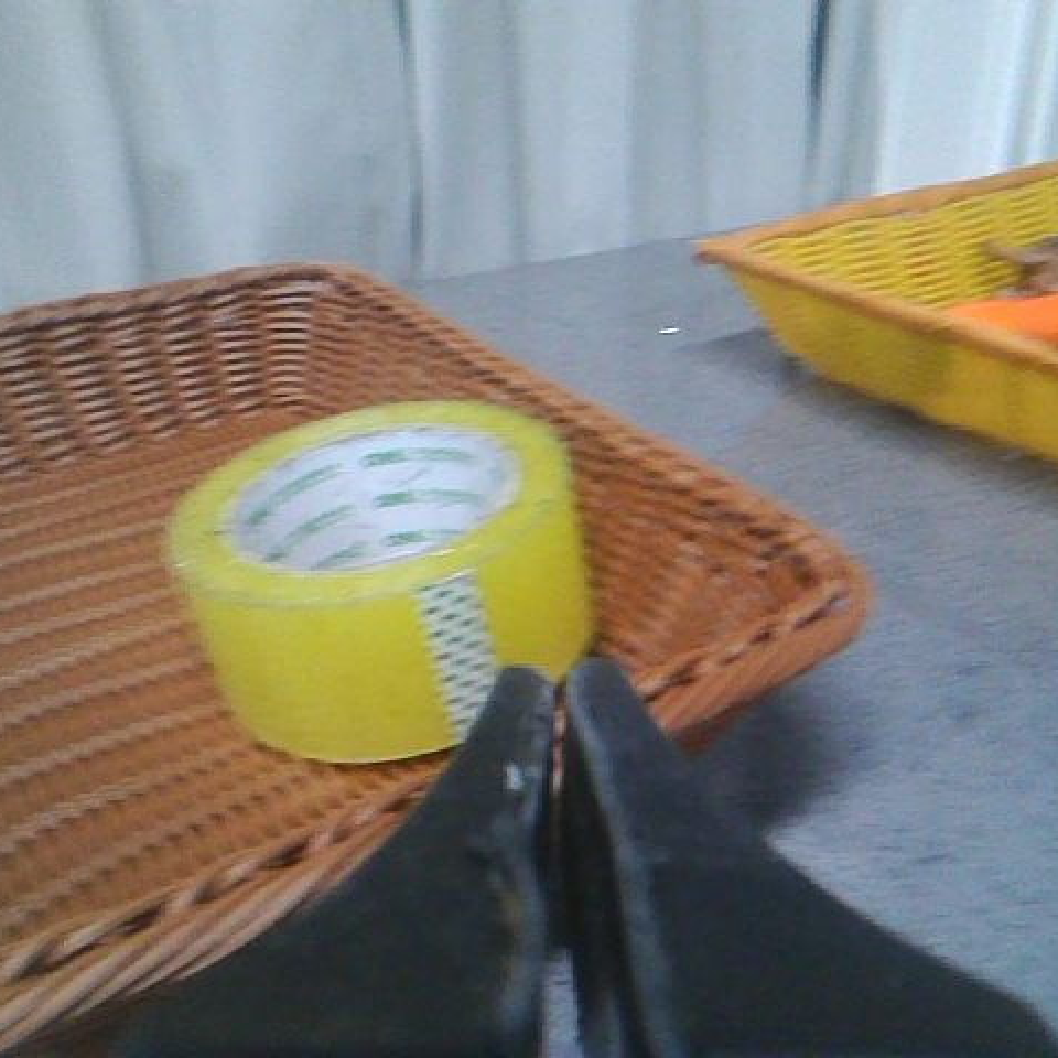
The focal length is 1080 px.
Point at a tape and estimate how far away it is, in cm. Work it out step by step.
Position in the image: (375, 660)
Endpoints: (198, 630), (579, 535)
Size in pixels = √((579 - 198)² + (630 - 535)²) = 393 px
Physical size ≈ 10.2 cm
Depth = focal length × physical size / size in pixels = 1080 × 10.2 / 393 = 28.0 cm
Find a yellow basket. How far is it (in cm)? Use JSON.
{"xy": [860, 254], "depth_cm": 56.7}
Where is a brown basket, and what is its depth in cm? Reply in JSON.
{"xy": [67, 832], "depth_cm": 27.0}
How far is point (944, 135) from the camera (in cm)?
87.5
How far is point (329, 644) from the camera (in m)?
0.258
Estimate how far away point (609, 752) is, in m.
0.089
